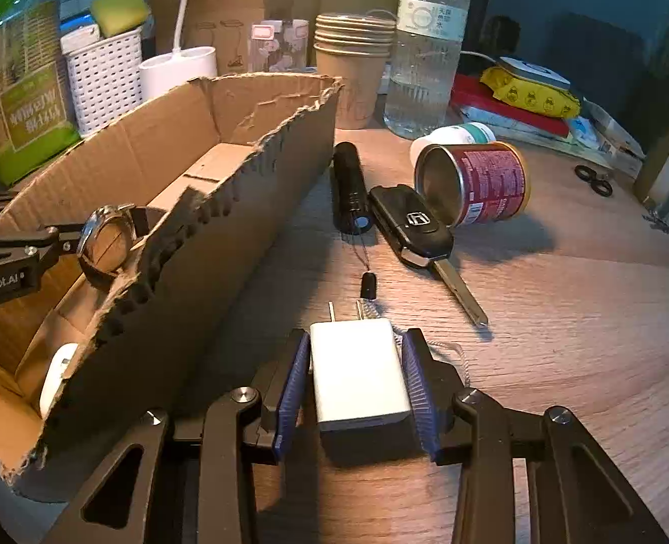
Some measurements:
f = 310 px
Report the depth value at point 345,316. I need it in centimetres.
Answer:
~15.1 centimetres.
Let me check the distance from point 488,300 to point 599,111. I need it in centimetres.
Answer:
~46.1 centimetres.
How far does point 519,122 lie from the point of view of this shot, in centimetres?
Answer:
~31.6 centimetres.
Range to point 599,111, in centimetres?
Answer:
~31.2 centimetres.
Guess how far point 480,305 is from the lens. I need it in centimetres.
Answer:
~15.8 centimetres.
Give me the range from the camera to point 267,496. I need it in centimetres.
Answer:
~9.6 centimetres.
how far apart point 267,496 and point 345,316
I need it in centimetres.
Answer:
~9.2 centimetres.
